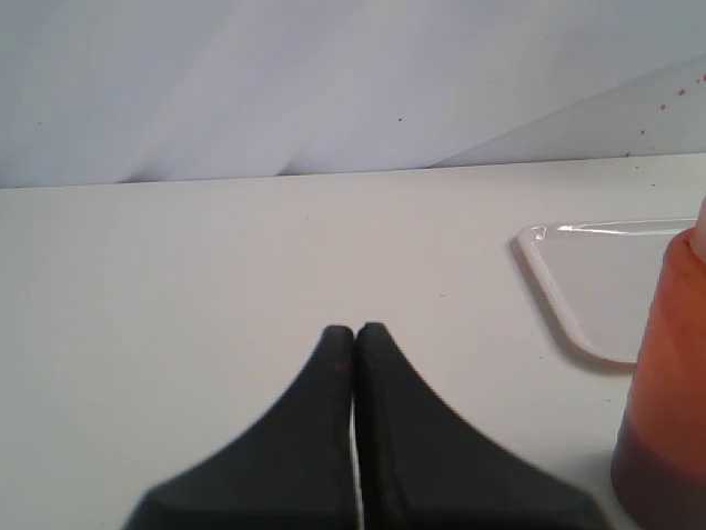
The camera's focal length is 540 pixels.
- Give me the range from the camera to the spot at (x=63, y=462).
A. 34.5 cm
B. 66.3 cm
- A
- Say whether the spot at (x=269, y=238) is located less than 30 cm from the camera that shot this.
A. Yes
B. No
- B
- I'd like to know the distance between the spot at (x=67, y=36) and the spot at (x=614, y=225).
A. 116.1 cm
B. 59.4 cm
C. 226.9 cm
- B
